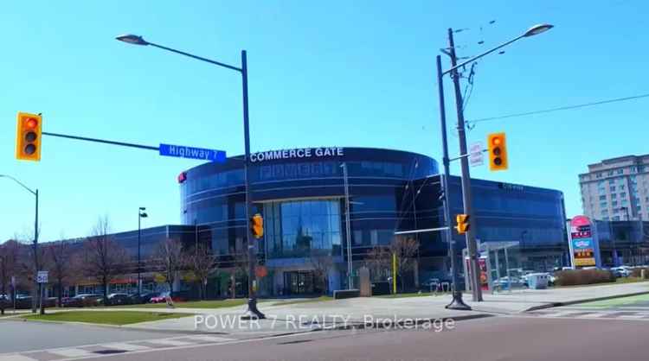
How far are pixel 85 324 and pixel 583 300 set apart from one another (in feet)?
72.3

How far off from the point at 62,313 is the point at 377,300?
1952 centimetres

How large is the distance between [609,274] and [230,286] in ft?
127

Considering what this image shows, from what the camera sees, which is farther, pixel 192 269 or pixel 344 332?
pixel 192 269

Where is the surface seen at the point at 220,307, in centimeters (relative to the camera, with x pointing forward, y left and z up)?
(3194, 542, -663)

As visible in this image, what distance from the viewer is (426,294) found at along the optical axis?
37.4 meters

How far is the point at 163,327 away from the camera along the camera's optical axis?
21.4 meters

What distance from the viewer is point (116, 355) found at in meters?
14.5

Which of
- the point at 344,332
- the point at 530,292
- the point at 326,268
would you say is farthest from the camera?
the point at 326,268

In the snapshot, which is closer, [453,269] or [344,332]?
[344,332]

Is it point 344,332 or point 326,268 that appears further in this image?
point 326,268

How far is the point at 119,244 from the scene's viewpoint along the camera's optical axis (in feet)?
238

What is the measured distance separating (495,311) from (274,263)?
145 ft

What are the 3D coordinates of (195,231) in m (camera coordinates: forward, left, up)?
(72.00, 15.15, -5.93)

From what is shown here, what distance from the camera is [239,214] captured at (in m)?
68.1

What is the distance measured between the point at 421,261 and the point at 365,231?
342 inches

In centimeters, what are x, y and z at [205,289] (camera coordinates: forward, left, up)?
(6738, 1304, -1200)

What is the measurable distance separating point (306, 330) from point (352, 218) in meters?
47.4

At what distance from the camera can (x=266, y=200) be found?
65.6 metres

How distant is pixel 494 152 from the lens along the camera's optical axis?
21.1 metres

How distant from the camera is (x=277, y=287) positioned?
6625 centimetres

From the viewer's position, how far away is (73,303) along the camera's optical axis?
61688 millimetres

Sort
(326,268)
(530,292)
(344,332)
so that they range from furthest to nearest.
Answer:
(326,268)
(530,292)
(344,332)
